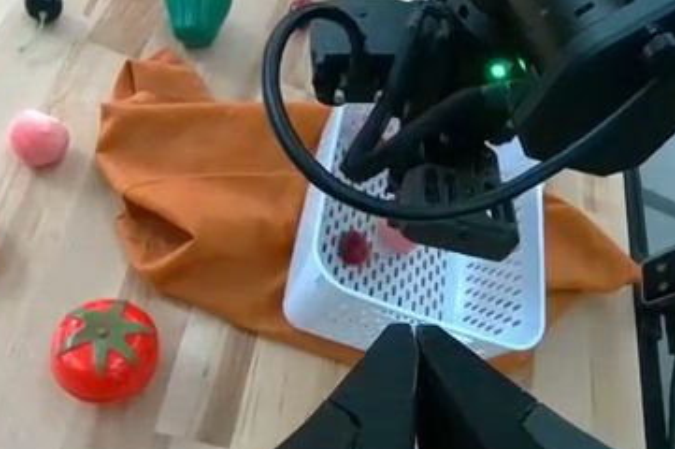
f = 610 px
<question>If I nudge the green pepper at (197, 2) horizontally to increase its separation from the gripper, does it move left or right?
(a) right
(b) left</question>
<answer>b</answer>
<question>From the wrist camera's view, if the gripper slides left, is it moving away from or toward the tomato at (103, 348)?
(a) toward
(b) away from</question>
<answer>a</answer>
